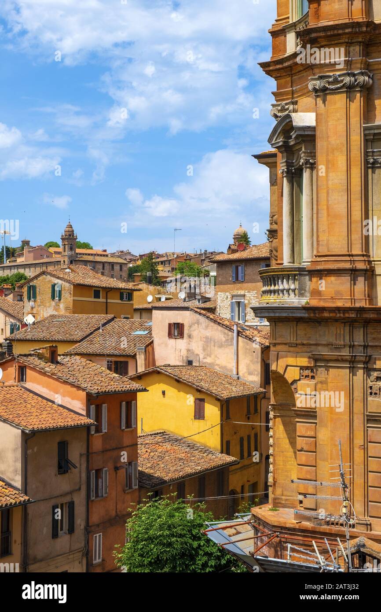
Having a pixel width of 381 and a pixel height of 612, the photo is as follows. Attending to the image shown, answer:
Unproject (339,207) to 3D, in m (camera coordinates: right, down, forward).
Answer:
(3.18, -2.10, 16.97)

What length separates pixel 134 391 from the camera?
3259 cm

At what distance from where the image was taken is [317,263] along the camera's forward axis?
1725cm

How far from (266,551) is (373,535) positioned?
282 cm

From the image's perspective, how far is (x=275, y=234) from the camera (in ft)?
72.7

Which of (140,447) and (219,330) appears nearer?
(140,447)

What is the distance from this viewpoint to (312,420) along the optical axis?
57.1ft

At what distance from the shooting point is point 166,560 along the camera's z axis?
2280cm

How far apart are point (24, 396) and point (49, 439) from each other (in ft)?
8.69

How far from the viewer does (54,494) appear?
2762cm

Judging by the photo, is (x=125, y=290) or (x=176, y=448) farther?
(x=125, y=290)

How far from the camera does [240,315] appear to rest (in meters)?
54.9

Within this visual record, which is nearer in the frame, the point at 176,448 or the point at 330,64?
the point at 330,64

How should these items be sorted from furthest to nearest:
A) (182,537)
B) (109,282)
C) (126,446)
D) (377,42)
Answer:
1. (109,282)
2. (126,446)
3. (182,537)
4. (377,42)

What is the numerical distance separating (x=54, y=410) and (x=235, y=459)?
12229 millimetres

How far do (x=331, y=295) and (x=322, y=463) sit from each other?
3653 mm

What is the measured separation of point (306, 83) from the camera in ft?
59.6

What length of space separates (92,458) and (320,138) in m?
17.2

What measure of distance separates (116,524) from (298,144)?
18.3 metres

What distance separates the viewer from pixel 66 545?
27.9 m

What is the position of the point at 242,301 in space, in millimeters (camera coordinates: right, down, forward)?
(3574, -319, 55000)

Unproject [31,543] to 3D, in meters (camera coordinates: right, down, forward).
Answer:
(-5.23, 7.78, 26.08)

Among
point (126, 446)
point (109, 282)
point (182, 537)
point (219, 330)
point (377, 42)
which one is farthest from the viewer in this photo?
point (109, 282)
